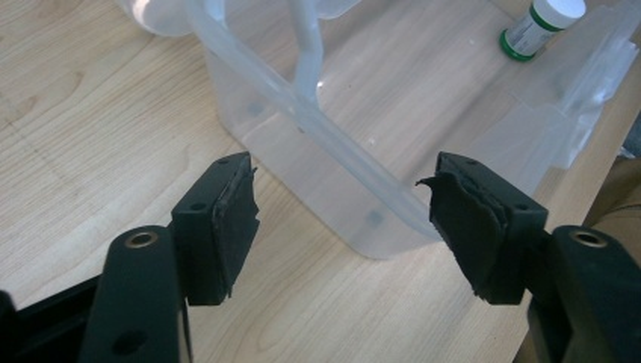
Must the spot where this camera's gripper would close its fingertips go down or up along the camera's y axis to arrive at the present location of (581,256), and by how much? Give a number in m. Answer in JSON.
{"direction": "down", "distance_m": 0.020}

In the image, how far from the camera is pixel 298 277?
8.26 inches

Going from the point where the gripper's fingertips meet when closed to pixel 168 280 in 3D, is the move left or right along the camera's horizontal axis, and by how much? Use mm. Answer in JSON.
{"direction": "left", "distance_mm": 32}

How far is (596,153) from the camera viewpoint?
11.56 inches

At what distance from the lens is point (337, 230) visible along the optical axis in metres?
0.22

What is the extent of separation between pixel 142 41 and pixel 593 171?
39.2 centimetres

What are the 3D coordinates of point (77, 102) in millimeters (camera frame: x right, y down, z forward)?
(-170, -56, 227)

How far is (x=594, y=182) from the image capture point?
0.28 m

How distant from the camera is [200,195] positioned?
80 mm

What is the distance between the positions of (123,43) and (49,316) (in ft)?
0.82

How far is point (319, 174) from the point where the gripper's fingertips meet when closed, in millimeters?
129

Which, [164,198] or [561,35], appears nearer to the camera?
[164,198]

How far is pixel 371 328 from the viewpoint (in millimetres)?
207

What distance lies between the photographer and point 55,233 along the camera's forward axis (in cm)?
19.5

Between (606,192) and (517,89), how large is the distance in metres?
0.13

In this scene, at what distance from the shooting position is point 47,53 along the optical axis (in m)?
0.24

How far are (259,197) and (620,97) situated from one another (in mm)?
369

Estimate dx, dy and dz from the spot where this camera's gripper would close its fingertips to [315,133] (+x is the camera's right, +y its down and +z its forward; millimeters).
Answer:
(-7, -16, 32)

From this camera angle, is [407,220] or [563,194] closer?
[407,220]

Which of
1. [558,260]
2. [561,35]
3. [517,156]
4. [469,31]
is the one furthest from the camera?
[561,35]

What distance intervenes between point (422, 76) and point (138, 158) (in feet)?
0.78

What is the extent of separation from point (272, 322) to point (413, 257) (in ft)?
0.34

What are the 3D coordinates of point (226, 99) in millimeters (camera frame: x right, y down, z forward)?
(-60, -52, 207)

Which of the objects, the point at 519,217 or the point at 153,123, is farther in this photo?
the point at 153,123

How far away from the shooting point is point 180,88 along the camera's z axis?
0.24 m

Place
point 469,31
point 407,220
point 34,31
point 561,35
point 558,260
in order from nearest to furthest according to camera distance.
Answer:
point 558,260 < point 407,220 < point 34,31 < point 469,31 < point 561,35

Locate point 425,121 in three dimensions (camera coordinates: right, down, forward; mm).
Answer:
(87, -50, 272)
